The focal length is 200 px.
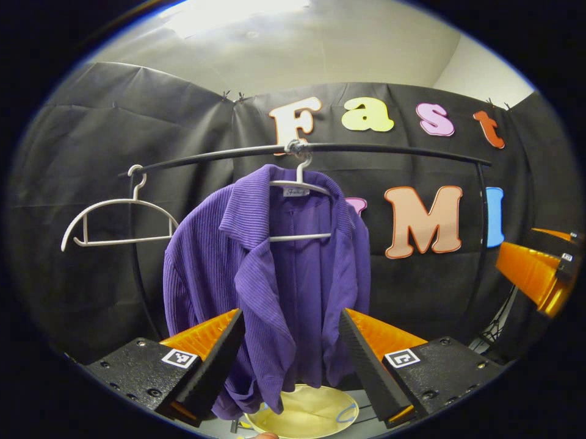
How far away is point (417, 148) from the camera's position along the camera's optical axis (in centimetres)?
29.0

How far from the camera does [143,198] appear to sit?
1.658 feet

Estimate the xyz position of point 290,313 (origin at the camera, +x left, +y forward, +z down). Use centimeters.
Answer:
(0.4, 33.2, 20.2)

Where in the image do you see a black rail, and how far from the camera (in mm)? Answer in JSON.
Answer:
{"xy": [379, 150], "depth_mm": 305}

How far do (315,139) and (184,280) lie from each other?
2.518ft

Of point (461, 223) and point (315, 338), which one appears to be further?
point (461, 223)

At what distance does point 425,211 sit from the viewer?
580 mm

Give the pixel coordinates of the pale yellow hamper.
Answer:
(306, 414)

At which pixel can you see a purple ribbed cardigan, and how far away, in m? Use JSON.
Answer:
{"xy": [269, 280], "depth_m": 0.212}

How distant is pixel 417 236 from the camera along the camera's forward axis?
0.592 m

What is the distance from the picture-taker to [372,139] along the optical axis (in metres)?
0.676

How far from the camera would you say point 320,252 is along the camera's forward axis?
1.150 feet

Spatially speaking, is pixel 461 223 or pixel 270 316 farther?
pixel 461 223

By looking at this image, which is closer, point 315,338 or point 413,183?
point 315,338

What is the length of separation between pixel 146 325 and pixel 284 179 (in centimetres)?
72.6

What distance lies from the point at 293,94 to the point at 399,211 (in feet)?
2.690

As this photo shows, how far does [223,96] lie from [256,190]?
104.6cm

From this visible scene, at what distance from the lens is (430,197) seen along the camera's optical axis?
1.898 ft

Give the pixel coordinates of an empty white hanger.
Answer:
(116, 222)

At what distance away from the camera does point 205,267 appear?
20.0cm

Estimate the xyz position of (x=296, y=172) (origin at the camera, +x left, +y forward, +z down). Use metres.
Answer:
(-0.006, 0.318, -0.090)
